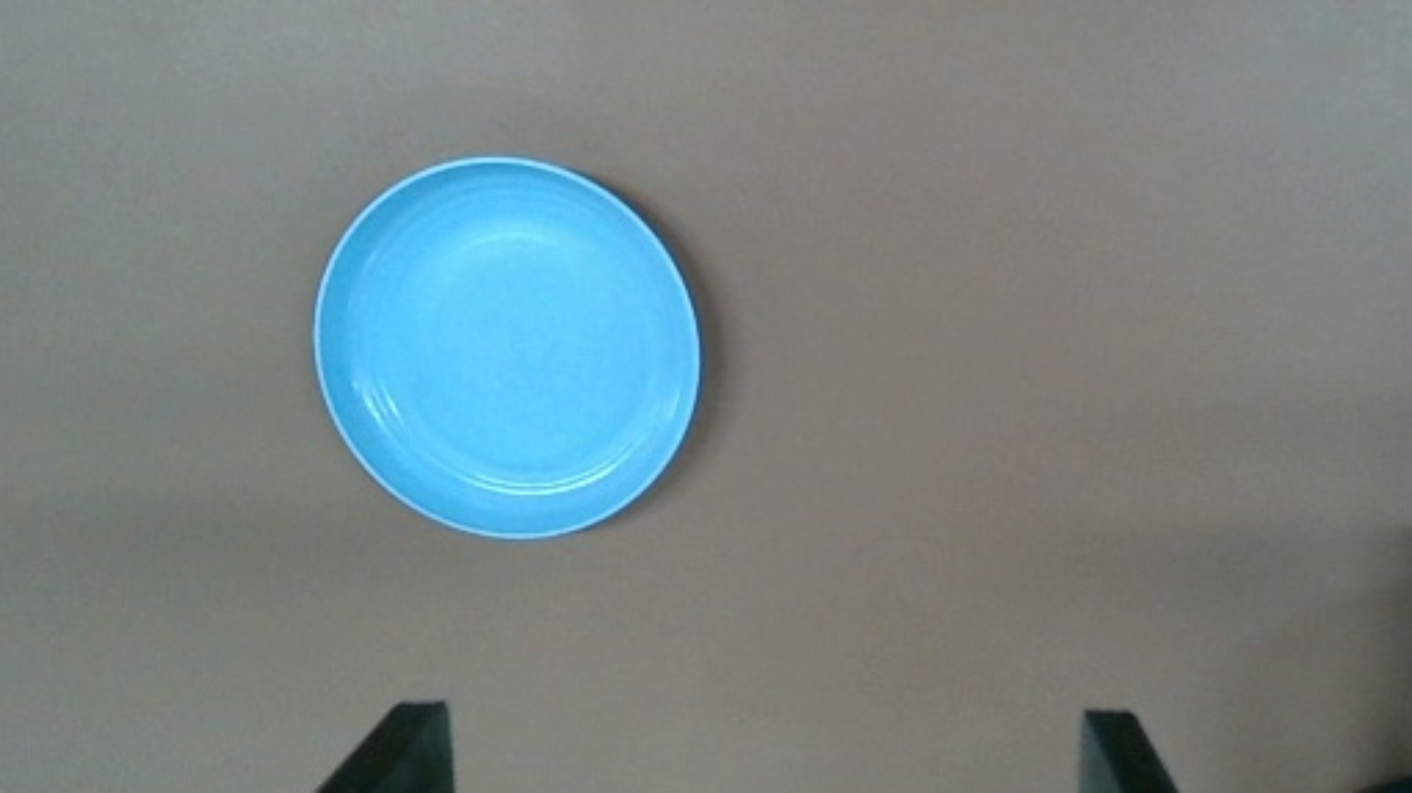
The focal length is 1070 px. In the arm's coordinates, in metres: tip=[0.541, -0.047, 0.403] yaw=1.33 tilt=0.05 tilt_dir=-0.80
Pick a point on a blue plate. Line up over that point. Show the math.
Blue plate: at (504, 330)
Spot straight below the gripper: (840, 337)
Gap right in the picture ≈ -0.176 m
Gap up in the picture ≈ 0.007 m
Picture right, in the arm's axes = (cos(yaw), sin(yaw)) = (cos(1.33), sin(1.33)) = (0.238, 0.971)
Picture up, in the arm's axes = (-sin(yaw), cos(yaw)) = (-0.971, 0.238)
Move = gap right · picture right + gap up · picture up = -0.176 · (0.238, 0.971) + 0.007 · (-0.971, 0.238) = (-0.049, -0.169) m
Target = tip + move = (0.541, -0.047) + (-0.049, -0.169) = (0.492, -0.216) m
Length of the move = √((-0.049)² + (-0.169)²) = 0.176 m
Lined up to begin with (within 0.02 m)? 0.176 ≥ 0.02, so no
